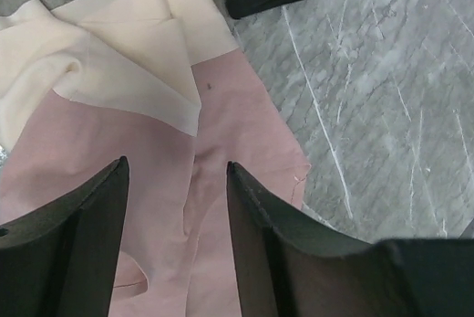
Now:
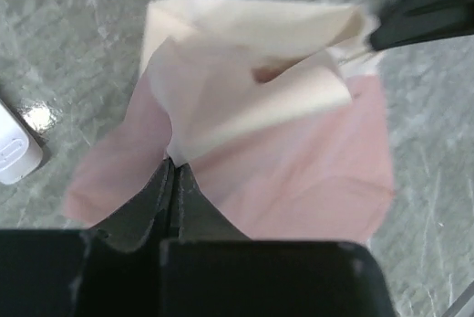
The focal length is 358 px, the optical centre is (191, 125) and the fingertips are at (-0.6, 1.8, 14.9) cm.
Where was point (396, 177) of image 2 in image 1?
[371, 127]
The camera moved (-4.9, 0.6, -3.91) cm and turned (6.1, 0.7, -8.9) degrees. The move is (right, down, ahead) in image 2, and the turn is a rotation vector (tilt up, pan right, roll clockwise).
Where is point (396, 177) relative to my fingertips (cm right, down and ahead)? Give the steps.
Same point in image 1: (371, 127)
Lens distortion: small
Corrected for the turn = (371, 127) rotated by (-6.1, -0.7, 8.9) degrees = (362, 193)
Disparity in x = 362 - 396 = -34 px
Pixels from centre = 362 - 191 = 171 px
Depth = (focal length · move right - pixels from centre · move ahead) / disparity = (358 · (-4.9) - 171 · (-3.91)) / (-34) = (-1754.2 - (-668.61)) / (-34) = -1085.59 / (-34) = 31.9 cm
Right of the camera ≈ 18.5 cm
Down from the camera ≈ 4.7 cm
From the fingertips = (right, down, depth) - fingertips = (18.5, 4.7, 31.9) - (-0.6, 1.8, 14.9) = (19.1, 2.9, 17.0) cm
Would closing now pinch that exact spot? no
